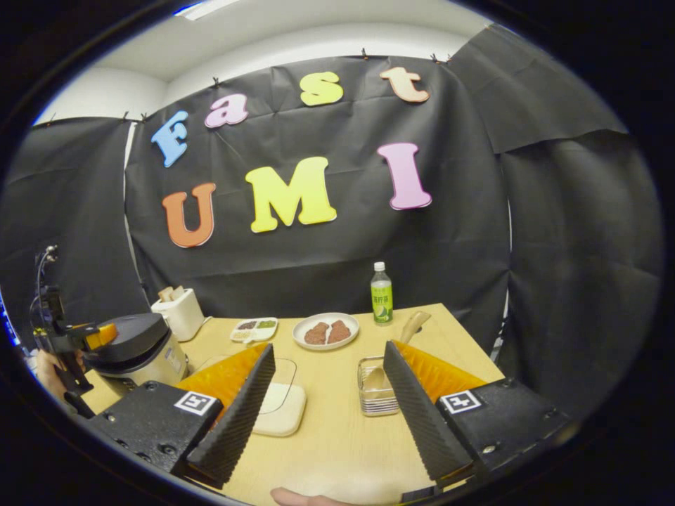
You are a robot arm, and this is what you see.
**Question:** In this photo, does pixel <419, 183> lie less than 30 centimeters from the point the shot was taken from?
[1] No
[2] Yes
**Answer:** 1

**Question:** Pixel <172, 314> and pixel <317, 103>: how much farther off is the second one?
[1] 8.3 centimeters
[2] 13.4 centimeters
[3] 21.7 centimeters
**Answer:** 3

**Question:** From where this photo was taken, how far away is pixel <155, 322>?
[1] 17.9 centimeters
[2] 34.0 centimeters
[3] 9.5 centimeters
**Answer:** 2

